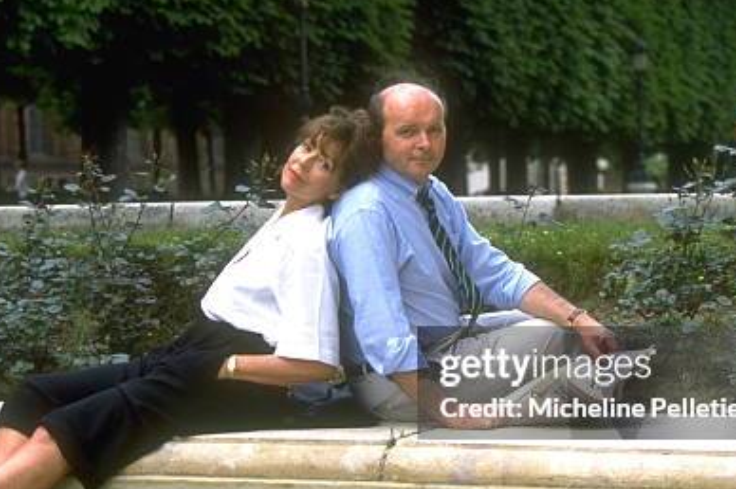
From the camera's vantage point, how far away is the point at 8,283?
14657 millimetres

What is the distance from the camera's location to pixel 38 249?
49.3 feet

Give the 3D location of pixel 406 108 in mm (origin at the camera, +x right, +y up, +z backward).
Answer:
(106, 370, -10411)

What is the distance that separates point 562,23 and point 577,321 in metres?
46.8

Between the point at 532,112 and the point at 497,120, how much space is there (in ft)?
4.54

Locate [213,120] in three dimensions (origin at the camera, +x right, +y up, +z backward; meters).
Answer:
(-2.16, 1.74, -53.29)

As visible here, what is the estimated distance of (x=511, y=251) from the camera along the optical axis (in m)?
15.5

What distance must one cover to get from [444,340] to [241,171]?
37.9m

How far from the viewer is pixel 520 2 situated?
178 feet

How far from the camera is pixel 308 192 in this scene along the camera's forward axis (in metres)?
10.3

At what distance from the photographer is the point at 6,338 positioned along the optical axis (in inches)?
550

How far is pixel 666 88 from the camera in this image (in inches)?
2703

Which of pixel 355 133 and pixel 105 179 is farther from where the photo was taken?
pixel 105 179

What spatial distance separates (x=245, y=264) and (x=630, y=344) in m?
1.75

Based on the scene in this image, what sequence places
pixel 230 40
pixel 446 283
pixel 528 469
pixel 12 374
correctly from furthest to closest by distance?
pixel 230 40, pixel 12 374, pixel 446 283, pixel 528 469

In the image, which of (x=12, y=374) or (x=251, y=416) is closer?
(x=251, y=416)

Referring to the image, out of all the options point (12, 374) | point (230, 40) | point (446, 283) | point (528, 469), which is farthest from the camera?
point (230, 40)

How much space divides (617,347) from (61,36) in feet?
95.4

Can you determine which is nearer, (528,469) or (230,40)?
(528,469)

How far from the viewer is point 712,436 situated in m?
9.30

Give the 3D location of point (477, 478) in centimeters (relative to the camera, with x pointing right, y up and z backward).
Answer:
(26, -56, -904)

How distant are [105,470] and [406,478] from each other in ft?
2.81

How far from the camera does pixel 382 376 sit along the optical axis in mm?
10189
